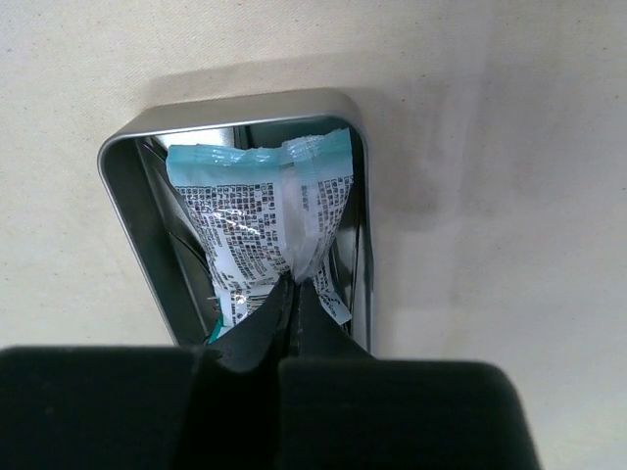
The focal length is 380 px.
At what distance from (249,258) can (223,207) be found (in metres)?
0.023

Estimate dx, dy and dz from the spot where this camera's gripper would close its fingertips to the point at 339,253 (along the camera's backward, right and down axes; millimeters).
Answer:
(-21, 18, -11)

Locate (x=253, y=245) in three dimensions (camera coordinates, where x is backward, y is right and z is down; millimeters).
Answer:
(-137, -21, 3)

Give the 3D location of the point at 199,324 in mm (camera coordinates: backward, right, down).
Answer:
(-196, -58, 45)

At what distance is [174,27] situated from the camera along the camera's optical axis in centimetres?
12.3

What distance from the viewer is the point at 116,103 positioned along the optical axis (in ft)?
0.448

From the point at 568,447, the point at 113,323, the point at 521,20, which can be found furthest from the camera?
the point at 568,447

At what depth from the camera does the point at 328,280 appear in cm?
15.9

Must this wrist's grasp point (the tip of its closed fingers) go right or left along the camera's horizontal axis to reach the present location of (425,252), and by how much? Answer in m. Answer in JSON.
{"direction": "right", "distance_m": 0.057}

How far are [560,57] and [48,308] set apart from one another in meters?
0.250

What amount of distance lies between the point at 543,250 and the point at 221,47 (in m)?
0.157

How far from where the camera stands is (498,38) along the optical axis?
4.87 inches

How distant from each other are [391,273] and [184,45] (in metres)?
0.125

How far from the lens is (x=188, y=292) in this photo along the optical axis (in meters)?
0.186

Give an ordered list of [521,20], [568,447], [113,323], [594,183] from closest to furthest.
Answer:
[521,20] < [594,183] < [113,323] < [568,447]

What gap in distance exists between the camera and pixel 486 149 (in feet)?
0.476

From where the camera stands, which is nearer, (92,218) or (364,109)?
(364,109)

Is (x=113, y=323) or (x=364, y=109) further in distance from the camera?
(x=113, y=323)

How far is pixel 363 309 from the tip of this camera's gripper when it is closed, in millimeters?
51

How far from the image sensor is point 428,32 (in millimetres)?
123

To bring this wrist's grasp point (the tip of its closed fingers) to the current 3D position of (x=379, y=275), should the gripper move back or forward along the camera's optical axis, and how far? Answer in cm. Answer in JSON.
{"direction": "forward", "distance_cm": 3.1}

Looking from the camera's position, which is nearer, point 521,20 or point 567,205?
point 521,20

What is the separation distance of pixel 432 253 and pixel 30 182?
17.3 cm

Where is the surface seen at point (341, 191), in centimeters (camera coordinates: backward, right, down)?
(-12.7, 1.0, -1.5)

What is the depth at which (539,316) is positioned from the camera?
0.640ft

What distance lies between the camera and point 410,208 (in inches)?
6.30

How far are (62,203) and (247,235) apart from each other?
8.8 centimetres
